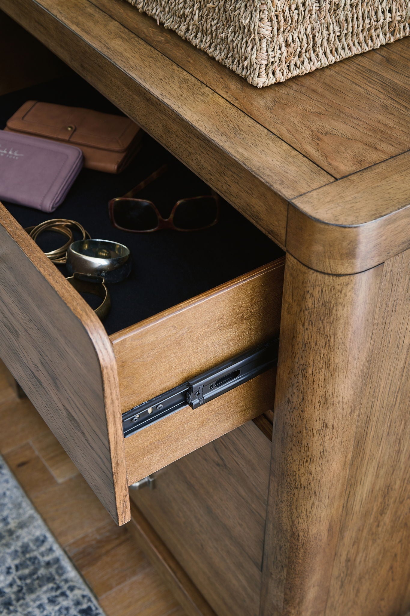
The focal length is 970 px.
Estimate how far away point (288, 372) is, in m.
0.953
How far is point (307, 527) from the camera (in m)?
1.047
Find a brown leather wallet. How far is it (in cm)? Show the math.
Pixel: (82, 132)
Edges: (15, 112), (138, 148)
Span in the image = √((138 − 15)² + (148 − 112)²) = 128 px
True span ≈ 17.2 cm
Distance from the camera = focal length × true span / span in the image = 970 × 17.2 / 128 = 130.3 cm
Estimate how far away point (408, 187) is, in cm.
86.8
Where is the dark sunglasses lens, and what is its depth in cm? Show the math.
Pixel: (135, 215)
Edges: (113, 209), (157, 221)
Span in the image = √((157 − 113)² + (221 − 209)²) = 46 px
True span ≈ 5.5 cm
Distance from the camera = focal length × true span / span in the image = 970 × 5.5 / 46 = 116.0 cm
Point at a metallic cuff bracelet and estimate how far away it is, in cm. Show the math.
Pixel: (99, 259)
Edges: (67, 253), (130, 264)
Span in the image = √((130 − 67)² + (264 − 253)²) = 64 px
True span ≈ 7.4 cm
Distance from the camera = focal length × true span / span in the image = 970 × 7.4 / 64 = 112.2 cm
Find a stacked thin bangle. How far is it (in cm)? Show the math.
Pixel: (60, 229)
Edges: (29, 235), (89, 237)
Span in the image = √((89 − 29)² + (237 − 235)²) = 60 px
True span ≈ 7.4 cm
Distance from the camera = focal length × true span / span in the image = 970 × 7.4 / 60 = 119.6 cm
